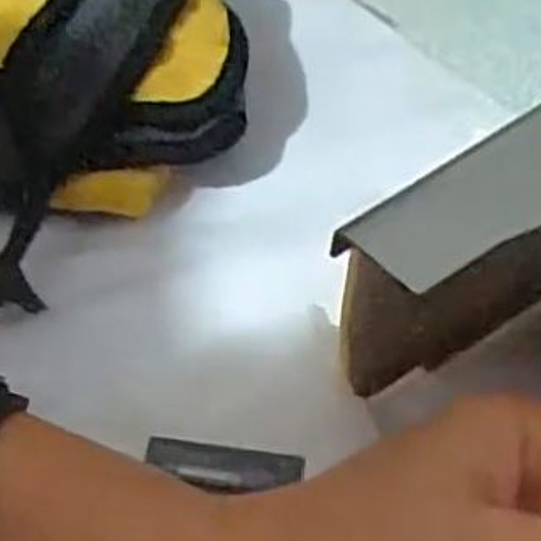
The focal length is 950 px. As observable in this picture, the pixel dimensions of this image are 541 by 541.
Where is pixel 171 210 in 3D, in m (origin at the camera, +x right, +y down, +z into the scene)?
(-0.038, -0.022, 0.364)

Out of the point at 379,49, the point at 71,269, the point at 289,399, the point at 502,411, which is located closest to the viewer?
the point at 502,411

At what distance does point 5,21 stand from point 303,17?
0.470 ft

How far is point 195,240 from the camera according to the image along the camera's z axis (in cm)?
36.0

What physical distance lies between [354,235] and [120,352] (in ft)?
0.357

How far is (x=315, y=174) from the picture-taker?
0.387 metres

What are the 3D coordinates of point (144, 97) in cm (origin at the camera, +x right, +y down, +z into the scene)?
(-4.9, -6.6, 37.0)

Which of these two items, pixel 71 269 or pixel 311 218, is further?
pixel 311 218

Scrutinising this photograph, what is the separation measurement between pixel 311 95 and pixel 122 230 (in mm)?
110

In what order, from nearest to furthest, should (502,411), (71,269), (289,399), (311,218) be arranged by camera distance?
1. (502,411)
2. (289,399)
3. (71,269)
4. (311,218)

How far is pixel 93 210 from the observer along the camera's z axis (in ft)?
1.173

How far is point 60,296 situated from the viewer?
12.87 inches

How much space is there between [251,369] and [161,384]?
3.0cm

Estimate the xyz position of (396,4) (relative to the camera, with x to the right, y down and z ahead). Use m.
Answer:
(0.055, -0.118, 0.456)

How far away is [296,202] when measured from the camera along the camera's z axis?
377mm

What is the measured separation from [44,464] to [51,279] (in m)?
0.108

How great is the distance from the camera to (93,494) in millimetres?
233

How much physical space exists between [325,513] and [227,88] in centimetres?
19.9

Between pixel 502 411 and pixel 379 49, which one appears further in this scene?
pixel 379 49

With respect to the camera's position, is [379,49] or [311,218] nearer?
[311,218]

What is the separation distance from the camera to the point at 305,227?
369mm

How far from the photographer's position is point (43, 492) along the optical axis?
0.765 feet

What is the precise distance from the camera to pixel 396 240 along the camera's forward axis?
24.1cm
